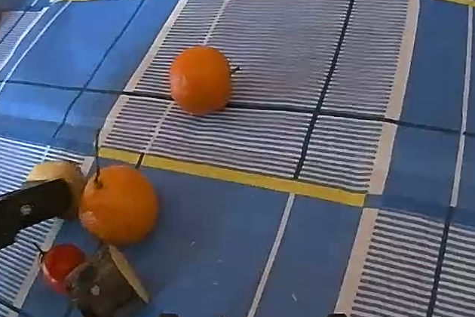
open gripper how much for the orange at pixel (200, 75)? 3.4 cm
Tell me the distance from the camera to the small red fruit at pixel (58, 260). 21.6 cm
